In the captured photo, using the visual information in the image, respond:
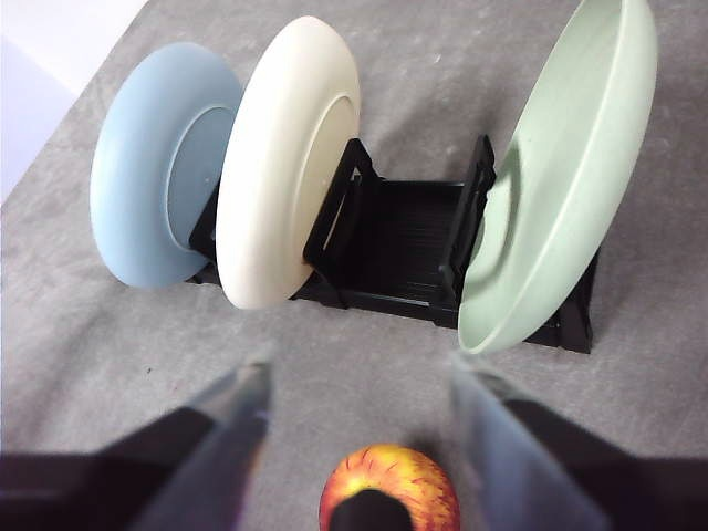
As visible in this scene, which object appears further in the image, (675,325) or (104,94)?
(104,94)

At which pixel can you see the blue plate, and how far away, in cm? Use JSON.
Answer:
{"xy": [151, 166], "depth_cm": 32.8}

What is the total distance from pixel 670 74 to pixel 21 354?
67.8 cm

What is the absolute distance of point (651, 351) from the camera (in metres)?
0.288

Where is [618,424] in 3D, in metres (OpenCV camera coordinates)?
(0.142, 0.089, 0.279)

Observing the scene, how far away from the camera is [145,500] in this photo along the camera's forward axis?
68mm

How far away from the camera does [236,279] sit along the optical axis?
0.282 meters

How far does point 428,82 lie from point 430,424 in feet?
1.048

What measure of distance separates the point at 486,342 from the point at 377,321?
0.163m

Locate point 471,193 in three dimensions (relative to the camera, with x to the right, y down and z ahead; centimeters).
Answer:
(6.9, -4.5, 31.6)

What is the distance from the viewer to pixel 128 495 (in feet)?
0.209

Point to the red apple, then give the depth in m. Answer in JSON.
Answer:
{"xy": [389, 486], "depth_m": 0.255}

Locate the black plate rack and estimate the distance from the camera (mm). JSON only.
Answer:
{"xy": [403, 249], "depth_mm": 395}

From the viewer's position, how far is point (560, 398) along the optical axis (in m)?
0.298

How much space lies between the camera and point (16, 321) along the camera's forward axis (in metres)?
0.591

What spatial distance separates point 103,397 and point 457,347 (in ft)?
1.104

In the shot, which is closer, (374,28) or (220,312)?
(220,312)

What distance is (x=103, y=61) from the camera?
85.6 cm

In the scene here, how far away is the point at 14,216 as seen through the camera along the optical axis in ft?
2.372
